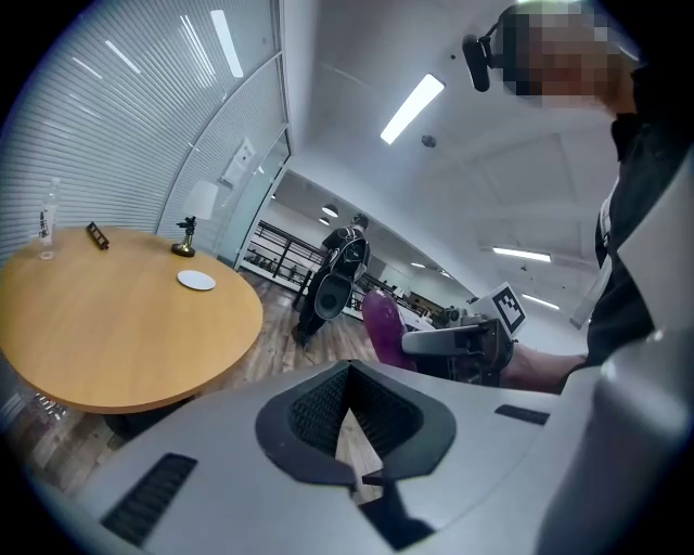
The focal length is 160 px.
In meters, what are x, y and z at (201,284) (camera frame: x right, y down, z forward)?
(-0.565, 0.017, 0.512)

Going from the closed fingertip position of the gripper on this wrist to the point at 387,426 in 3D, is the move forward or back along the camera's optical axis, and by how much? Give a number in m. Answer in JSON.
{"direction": "back", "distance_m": 0.044}

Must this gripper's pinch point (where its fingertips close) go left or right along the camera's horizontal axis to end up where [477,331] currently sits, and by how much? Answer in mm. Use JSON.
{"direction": "right", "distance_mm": 145}

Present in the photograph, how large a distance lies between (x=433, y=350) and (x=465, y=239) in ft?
15.291

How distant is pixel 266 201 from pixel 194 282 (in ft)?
8.893

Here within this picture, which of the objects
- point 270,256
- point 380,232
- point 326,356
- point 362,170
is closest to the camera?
point 326,356

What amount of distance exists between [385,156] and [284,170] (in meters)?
1.853

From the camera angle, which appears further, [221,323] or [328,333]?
[328,333]

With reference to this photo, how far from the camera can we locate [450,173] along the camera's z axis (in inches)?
87.40

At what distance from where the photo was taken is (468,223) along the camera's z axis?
3073mm

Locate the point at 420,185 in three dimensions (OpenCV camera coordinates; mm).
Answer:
(1442, -1857, 2800)

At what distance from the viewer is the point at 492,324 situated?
0.152m

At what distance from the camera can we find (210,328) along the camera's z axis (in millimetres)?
378

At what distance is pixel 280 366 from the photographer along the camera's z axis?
4.297 ft

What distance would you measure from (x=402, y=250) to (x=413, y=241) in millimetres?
883

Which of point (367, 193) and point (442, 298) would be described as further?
point (442, 298)

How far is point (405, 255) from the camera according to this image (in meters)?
4.587

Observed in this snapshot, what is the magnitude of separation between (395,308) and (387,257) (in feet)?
15.066

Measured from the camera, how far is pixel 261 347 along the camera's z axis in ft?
4.614

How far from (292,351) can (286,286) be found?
6.347 ft

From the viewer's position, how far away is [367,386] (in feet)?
0.275

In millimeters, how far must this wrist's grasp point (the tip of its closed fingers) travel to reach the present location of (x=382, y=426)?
49

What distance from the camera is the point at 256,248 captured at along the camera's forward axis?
335.3 centimetres

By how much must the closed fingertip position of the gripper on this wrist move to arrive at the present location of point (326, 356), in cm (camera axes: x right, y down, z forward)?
(-24.5, 85.8, 173.5)

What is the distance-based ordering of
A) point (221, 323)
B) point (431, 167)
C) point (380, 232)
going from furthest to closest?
1. point (380, 232)
2. point (431, 167)
3. point (221, 323)

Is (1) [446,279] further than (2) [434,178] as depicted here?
Yes

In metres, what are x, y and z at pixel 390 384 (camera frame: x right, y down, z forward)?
(0.022, 0.051, 0.071)
